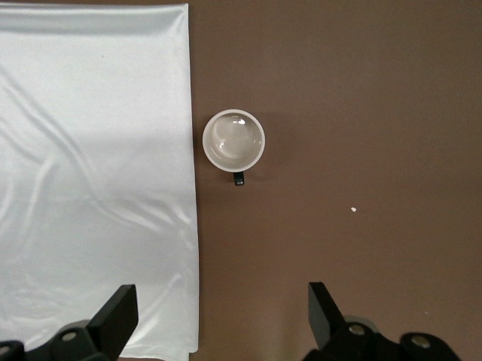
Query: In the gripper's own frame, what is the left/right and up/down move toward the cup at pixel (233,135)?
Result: left 0.1 in, up 3.9 in
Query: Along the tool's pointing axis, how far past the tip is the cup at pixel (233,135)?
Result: roughly 14.7 in
